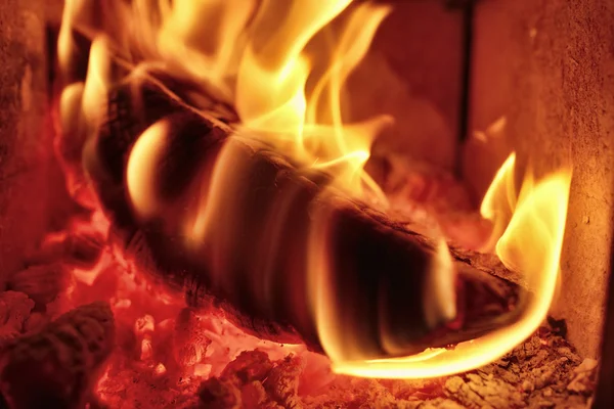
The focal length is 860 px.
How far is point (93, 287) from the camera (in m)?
0.54
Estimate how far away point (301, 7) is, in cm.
58.4
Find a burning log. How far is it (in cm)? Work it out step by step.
Location: (277, 238)
Endpoints: (66, 131), (474, 336)
Apparent span = √((474 − 66)² + (336 − 131)²) = 457 px
True span ≈ 24.0 cm
Distance = focal length × true span ÷ apparent span = 860 × 24.0 ÷ 457 = 45.2 cm
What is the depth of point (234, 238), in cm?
45.9
